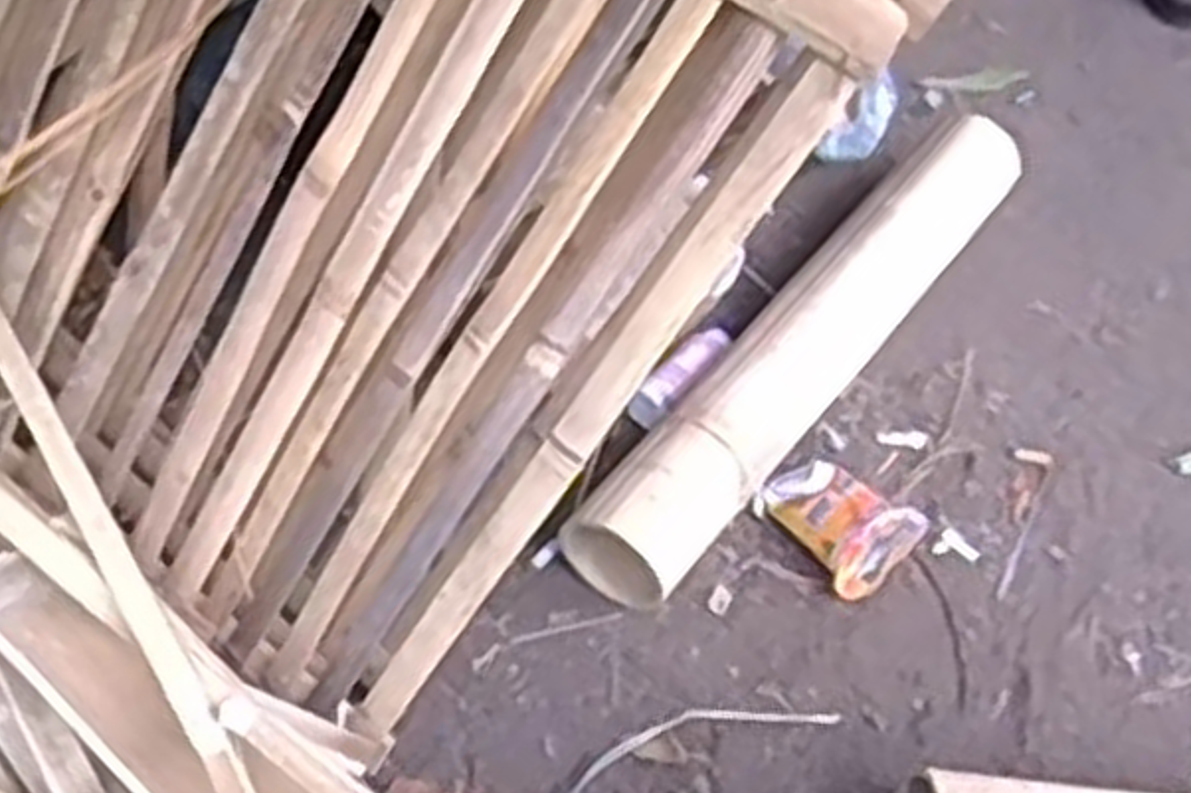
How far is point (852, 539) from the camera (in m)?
0.958
